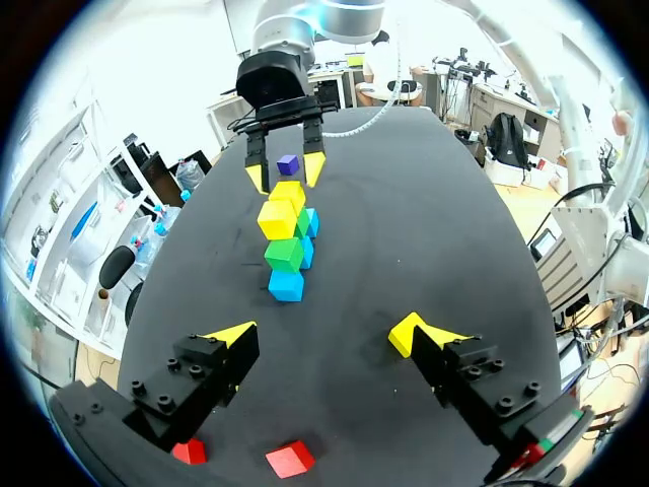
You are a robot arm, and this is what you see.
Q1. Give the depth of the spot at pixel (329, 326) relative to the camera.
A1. That's 22.2 cm.

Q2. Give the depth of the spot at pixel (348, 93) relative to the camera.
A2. That's 204.9 cm.

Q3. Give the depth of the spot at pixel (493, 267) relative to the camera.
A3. That's 22.8 cm.

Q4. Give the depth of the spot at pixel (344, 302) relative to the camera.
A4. That's 23.6 cm.

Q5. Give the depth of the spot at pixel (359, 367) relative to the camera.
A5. That's 19.0 cm.

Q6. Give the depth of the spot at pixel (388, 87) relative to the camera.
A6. That's 155.3 cm.

